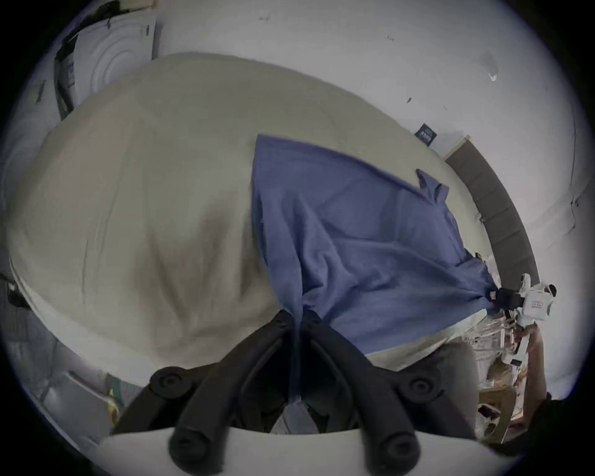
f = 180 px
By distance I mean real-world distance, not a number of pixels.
Measured point to point, the spot at (422, 217) and the spot at (174, 156) are 46.8 cm apart.
Comparing the spot at (174, 156) and the spot at (413, 202), the smaller distance from the camera belongs to the spot at (174, 156).
The spot at (178, 308) has a depth from the camera of 12.5 cm.
